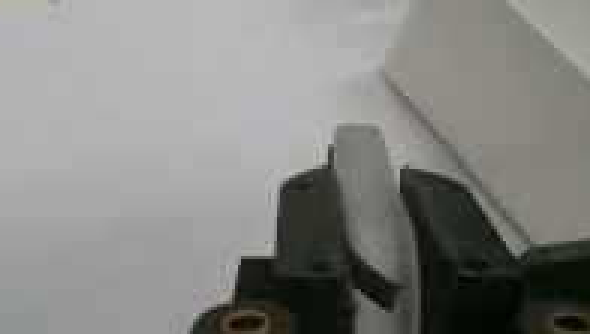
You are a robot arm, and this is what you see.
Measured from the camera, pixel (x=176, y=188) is 31 centimeters away.
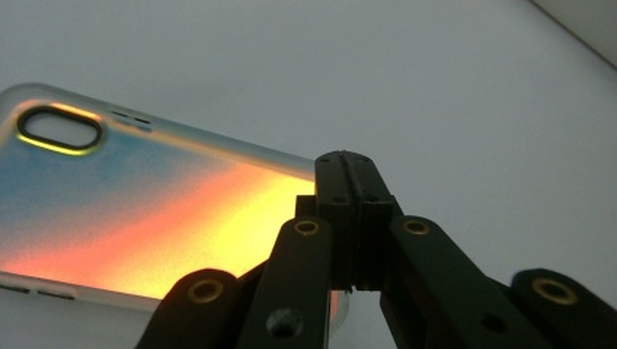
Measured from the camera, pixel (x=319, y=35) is 21 centimeters away.
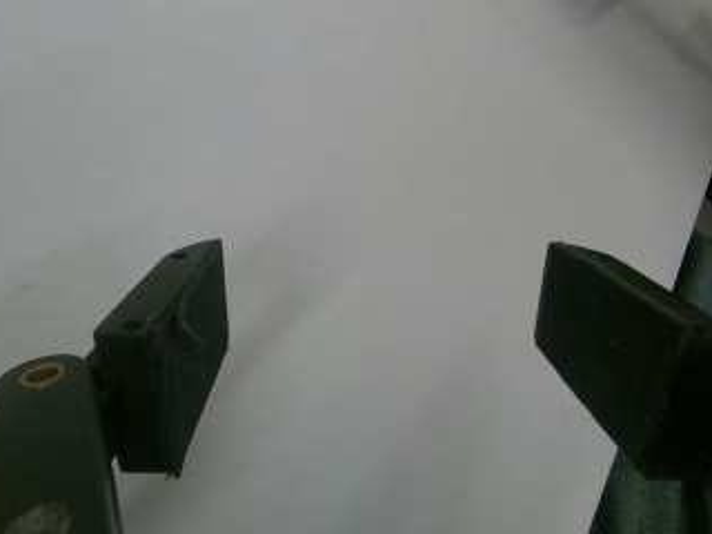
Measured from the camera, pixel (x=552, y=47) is 30 centimeters away.
